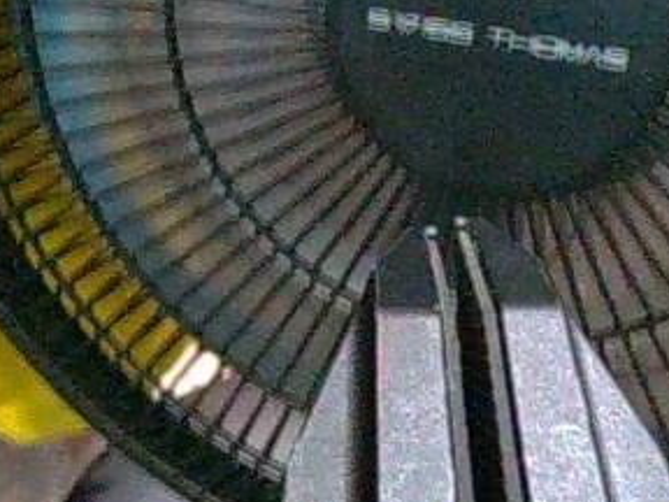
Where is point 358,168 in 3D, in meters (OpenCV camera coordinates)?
(0.007, -0.022, 0.255)

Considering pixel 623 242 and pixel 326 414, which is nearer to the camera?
pixel 326 414

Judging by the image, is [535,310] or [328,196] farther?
[328,196]

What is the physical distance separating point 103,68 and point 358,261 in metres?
0.092

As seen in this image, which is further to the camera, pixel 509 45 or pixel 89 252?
pixel 89 252

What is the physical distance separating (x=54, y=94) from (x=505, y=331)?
22.0 cm

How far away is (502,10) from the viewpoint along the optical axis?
0.692 ft

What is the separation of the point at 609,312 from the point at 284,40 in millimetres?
112

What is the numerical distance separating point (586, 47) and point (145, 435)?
0.182 metres

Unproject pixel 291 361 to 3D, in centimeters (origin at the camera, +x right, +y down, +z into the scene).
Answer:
(-1.3, 3.3, 29.1)

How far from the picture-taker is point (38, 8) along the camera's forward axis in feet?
0.865

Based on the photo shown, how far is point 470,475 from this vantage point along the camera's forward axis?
75mm

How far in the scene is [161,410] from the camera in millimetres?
308

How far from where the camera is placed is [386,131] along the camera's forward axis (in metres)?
0.243

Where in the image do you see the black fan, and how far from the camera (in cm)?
[500,29], 21.3 cm

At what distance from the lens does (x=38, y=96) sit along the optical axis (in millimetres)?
275

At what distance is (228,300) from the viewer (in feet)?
0.948

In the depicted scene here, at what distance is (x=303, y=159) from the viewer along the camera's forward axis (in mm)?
262
